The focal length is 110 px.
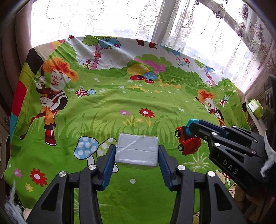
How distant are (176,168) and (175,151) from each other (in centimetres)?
15.9

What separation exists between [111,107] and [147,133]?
0.111m

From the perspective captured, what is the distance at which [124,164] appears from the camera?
10.2 cm

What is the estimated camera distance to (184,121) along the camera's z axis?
0.937 ft

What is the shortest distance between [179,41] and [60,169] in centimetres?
67.6

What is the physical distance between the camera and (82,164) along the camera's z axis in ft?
0.512

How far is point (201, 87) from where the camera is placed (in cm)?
43.3

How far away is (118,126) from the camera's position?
0.228m

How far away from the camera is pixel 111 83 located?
333mm

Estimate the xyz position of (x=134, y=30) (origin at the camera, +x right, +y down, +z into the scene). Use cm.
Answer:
(-0.9, -41.9, 37.5)

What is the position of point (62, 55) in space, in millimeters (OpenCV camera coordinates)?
(-230, -200, 227)

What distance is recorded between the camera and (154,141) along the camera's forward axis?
0.370 ft

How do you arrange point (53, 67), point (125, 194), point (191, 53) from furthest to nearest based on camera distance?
point (191, 53) → point (53, 67) → point (125, 194)

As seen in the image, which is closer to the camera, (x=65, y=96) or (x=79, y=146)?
(x=79, y=146)

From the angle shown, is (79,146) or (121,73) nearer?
(79,146)

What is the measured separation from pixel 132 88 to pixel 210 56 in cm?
57.4

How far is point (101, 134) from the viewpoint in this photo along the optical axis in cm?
20.4
